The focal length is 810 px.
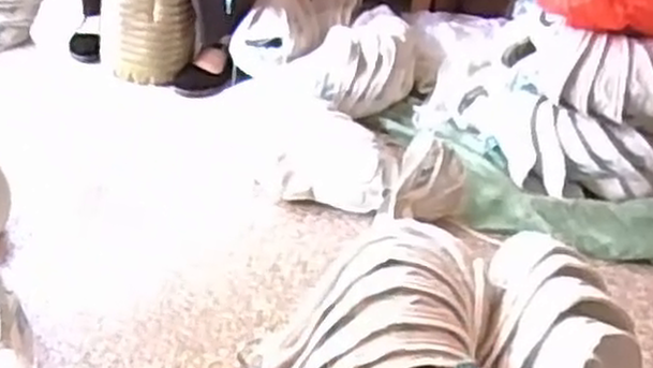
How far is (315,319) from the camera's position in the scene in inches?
32.93

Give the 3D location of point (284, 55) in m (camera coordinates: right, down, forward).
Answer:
(-0.086, -0.252, 1.584)

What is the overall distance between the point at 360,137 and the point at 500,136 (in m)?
0.34

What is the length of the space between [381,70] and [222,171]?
1.387 ft

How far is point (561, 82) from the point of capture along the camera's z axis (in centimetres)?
144.5

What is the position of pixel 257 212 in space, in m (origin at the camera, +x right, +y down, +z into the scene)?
(-0.119, 0.048, 1.369)

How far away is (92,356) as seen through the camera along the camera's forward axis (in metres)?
1.05

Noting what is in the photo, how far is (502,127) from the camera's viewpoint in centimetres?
157.2

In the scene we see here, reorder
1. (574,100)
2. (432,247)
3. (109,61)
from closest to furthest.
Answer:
1. (432,247)
2. (574,100)
3. (109,61)

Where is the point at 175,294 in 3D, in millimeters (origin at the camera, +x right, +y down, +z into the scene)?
(-223, 161, 1169)

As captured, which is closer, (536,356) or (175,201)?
(536,356)

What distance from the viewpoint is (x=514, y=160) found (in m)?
1.54

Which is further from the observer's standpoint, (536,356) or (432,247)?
(432,247)

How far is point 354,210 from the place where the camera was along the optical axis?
54.66 inches

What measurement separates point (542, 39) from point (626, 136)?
0.747 ft

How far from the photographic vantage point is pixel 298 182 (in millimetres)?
1375

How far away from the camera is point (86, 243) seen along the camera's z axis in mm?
1284

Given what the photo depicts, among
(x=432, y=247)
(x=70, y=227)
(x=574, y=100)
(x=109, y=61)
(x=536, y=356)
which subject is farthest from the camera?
(x=109, y=61)

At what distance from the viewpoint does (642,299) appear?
1330 millimetres

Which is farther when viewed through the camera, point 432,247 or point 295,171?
point 295,171

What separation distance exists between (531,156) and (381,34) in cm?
36.2

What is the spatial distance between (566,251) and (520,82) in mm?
640

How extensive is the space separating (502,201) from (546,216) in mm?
80
